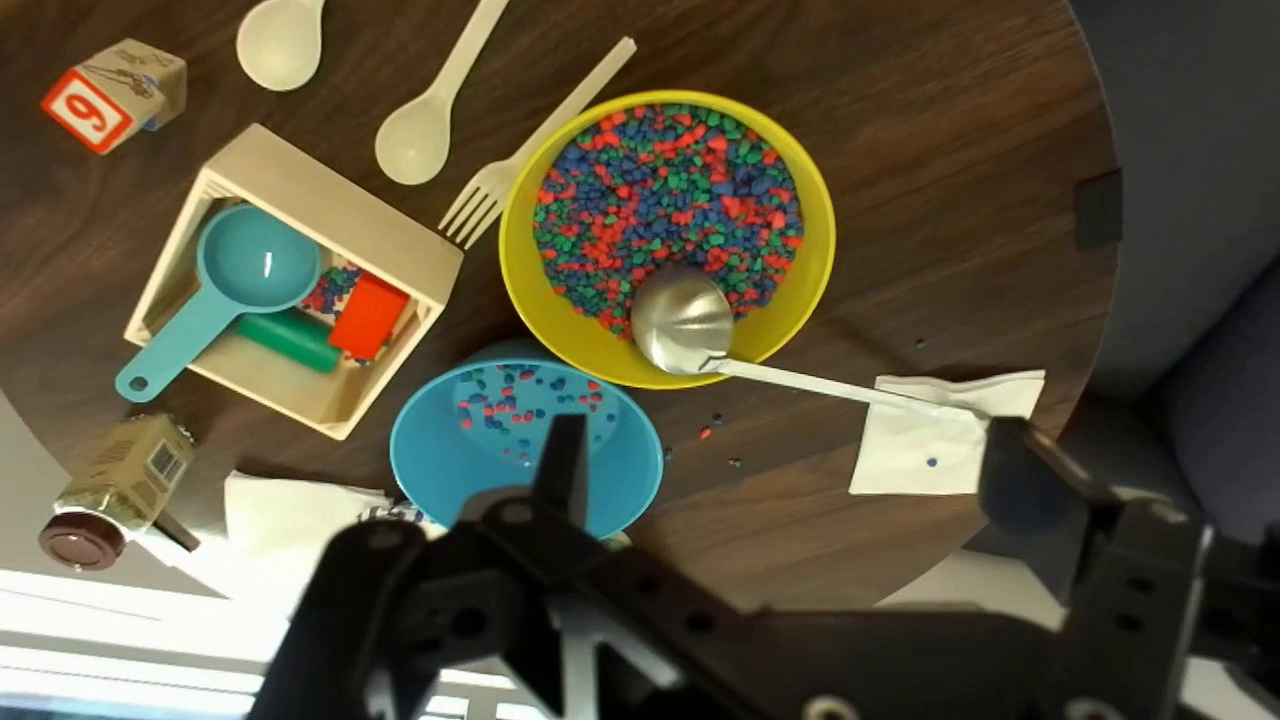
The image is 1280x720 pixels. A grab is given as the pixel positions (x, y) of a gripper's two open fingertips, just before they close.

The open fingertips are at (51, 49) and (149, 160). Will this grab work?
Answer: Yes

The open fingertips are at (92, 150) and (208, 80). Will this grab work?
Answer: Yes

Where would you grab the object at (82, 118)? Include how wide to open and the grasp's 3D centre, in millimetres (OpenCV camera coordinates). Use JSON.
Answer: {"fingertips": [[71, 35], [168, 142]], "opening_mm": 55, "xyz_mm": [-244, -127, 343]}

